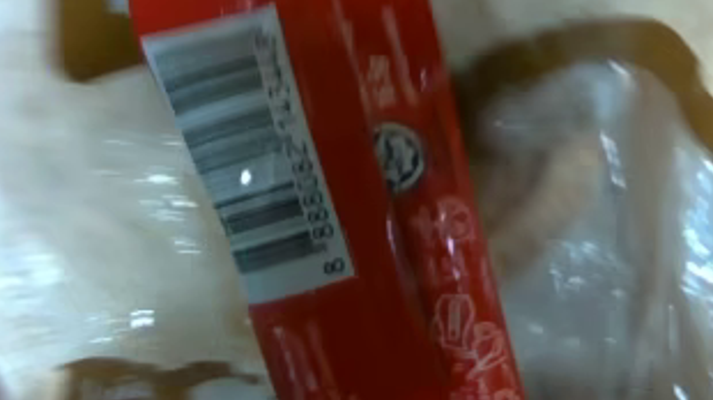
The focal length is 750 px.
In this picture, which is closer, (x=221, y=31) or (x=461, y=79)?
(x=221, y=31)

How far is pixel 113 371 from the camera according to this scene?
13.3 centimetres

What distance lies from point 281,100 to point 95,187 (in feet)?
0.19

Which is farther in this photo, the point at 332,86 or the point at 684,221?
the point at 684,221

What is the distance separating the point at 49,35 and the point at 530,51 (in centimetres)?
7.5

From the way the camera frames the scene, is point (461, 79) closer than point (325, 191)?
No

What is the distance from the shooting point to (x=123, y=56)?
0.13 meters

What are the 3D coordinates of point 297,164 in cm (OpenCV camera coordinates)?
(-0.6, -0.4, 8.5)

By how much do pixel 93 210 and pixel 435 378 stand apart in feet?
0.23

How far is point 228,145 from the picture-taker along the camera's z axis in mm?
84

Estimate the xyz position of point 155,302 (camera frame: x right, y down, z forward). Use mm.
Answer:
(-32, 17, 130)

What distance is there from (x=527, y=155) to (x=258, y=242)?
47 mm

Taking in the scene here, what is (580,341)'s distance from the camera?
115 millimetres

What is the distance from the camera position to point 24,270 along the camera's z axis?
134 mm

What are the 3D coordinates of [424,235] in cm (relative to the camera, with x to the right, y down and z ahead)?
(0.8, 0.4, 8.6)

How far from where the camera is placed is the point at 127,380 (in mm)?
132

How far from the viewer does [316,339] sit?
87 mm

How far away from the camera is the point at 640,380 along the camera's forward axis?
0.11 m

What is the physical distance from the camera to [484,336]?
0.09m

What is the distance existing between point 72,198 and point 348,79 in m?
0.07
